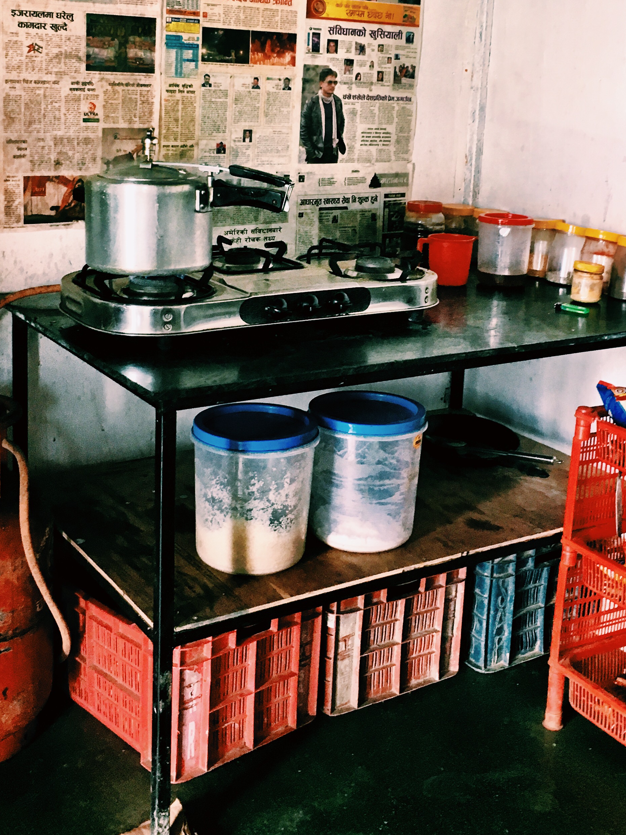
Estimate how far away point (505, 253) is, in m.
2.545
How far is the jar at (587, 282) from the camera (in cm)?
248.1
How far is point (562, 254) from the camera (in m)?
2.620
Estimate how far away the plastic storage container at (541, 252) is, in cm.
274.0
